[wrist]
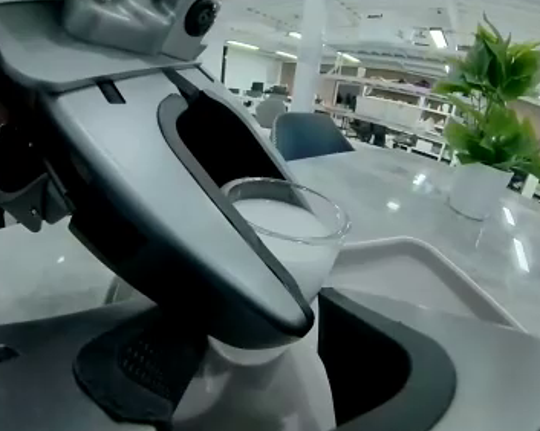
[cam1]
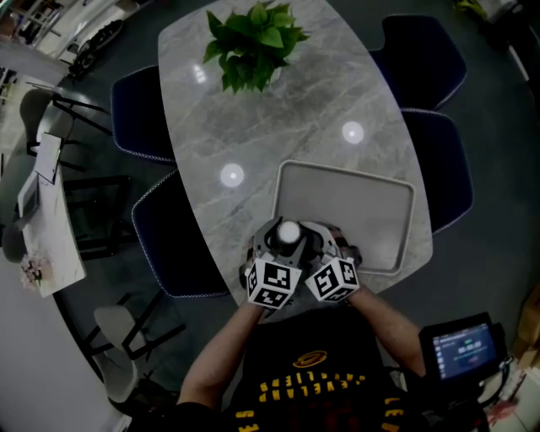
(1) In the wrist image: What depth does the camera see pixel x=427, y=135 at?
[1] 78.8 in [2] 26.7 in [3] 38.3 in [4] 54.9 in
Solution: 1
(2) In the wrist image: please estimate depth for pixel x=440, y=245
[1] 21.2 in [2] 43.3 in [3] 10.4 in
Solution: 3
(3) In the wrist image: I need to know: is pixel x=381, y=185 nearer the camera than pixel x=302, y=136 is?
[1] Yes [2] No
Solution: 1
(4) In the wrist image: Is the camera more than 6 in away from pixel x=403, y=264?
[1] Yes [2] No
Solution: 1
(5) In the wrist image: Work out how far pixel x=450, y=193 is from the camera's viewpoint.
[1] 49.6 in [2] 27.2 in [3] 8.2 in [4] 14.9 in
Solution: 4
